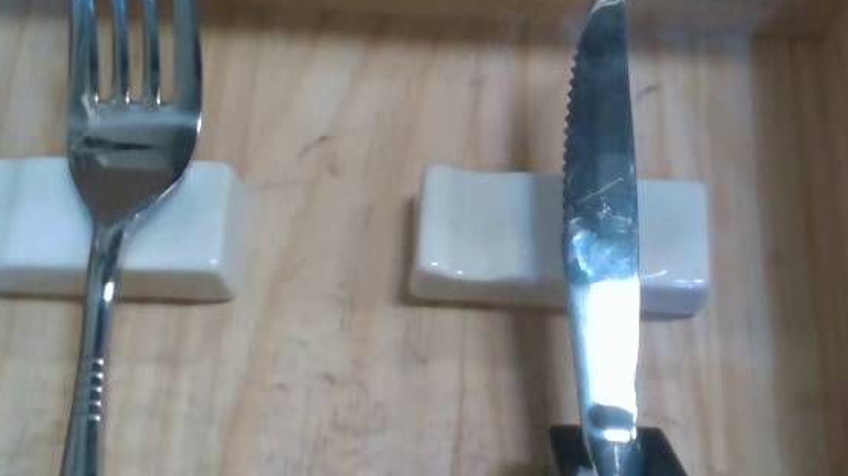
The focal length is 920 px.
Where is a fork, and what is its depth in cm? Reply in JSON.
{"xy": [130, 147], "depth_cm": 22.8}
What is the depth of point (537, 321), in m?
0.24
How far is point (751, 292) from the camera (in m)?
0.24
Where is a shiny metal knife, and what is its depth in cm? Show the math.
Location: (598, 167)
Endpoints: (566, 262), (638, 260)
Span in pixels = √((638 - 566)² + (262 - 260)²) = 72 px
Physical span ≈ 1.4 cm
Depth = focal length × physical span / span in pixels = 920 × 1.4 / 72 = 17.9 cm
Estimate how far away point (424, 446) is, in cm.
22.6
